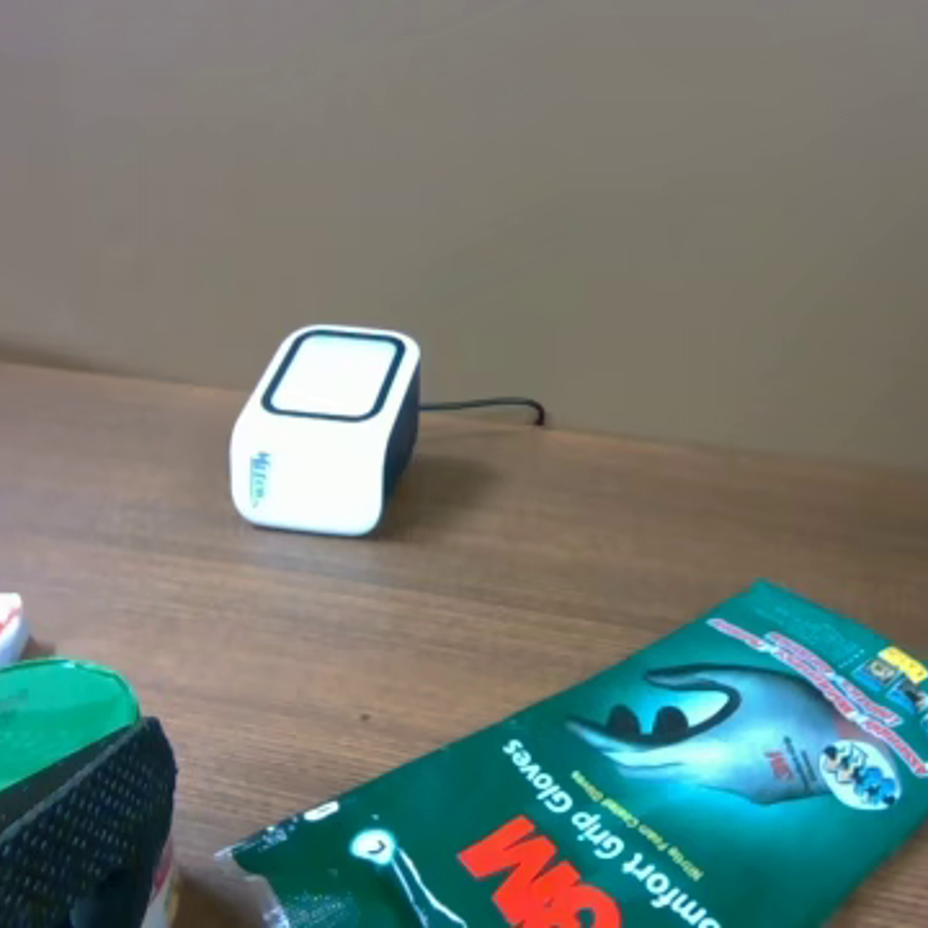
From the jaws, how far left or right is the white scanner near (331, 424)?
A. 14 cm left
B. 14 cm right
A
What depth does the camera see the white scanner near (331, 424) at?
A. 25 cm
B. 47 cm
B
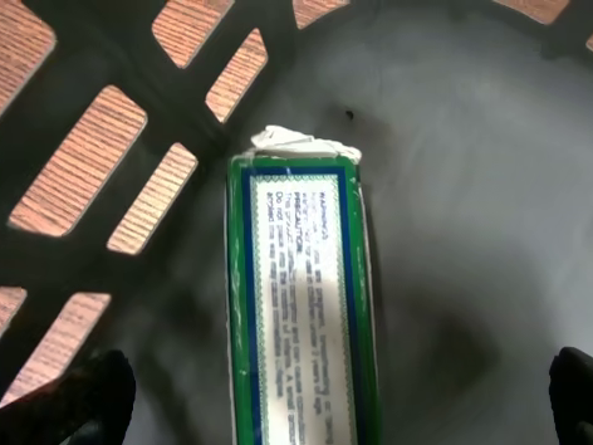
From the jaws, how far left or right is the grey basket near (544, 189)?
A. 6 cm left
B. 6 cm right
B
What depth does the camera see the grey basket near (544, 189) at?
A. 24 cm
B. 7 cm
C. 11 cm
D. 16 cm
C
